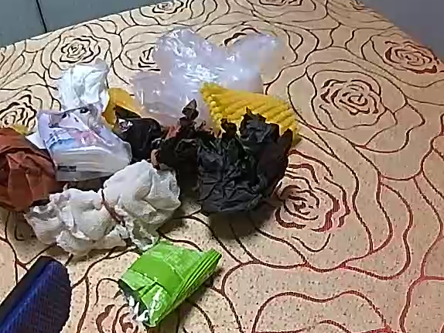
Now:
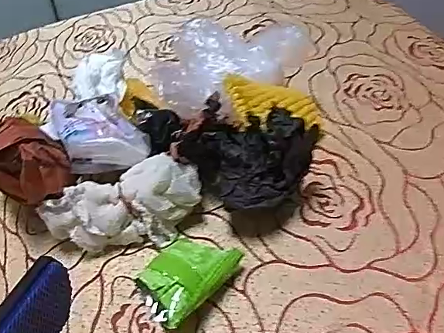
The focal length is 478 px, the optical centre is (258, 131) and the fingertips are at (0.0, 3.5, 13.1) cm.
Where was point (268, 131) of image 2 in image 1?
[242, 137]
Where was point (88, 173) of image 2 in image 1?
[73, 180]
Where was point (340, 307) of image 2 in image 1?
[314, 304]
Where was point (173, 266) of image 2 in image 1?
[154, 267]
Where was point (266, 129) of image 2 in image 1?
[241, 135]
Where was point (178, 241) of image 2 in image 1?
[159, 244]
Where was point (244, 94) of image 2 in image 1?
[221, 102]
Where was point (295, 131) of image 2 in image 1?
[269, 136]
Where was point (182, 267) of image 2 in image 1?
[162, 269]
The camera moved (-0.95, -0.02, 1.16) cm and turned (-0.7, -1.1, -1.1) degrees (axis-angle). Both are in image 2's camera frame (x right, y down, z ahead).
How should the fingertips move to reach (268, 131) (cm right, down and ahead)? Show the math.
Match in image 1: (242, 137)
Lens distortion: small
Without the rotation = (242, 137) rotated by (0.7, 1.1, 1.1) degrees = (251, 131)
Disparity in x = 251 − 268 = -17 px
Pixels from centre = 251 − 258 = -7 px
Depth = (focal length × move right − pixels from centre × move ahead) / disparity = (478 × (-0.95) − (-7) × 1.16) / (-17) = (-454.1 − (-8.12)) / (-17) = -445.98 / (-17) = 26.2 cm
Right of the camera = (x − centre x) × depth / focal length = (268 − 258) × 26.2 / 478 = 0.5 cm
Down from the camera = (y − centre y) × depth / focal length = (131 − 131) × 26.2 / 478 = 0.0 cm
From the fingertips = (right, down, depth) − fingertips = (0.5, 0.0, 26.2) − (0.0, 3.5, 13.1) = (0.5, -3.5, 13.1) cm
If I closed now, would that point be between the fingertips? no
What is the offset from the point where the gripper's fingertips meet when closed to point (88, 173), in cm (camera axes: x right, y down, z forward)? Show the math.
Match in image 1: (73, 180)
Lens distortion: too large to triangulate
Depth ≈ 28.0 cm
Right of the camera ≈ -10.4 cm
Down from the camera ≈ 2.6 cm
From the fingertips = (right, down, depth) − fingertips = (-10.4, 2.6, 28.0) − (0.0, 3.5, 13.1) = (-10.4, -0.9, 14.9) cm
If I closed now, would that point be between the fingertips? no
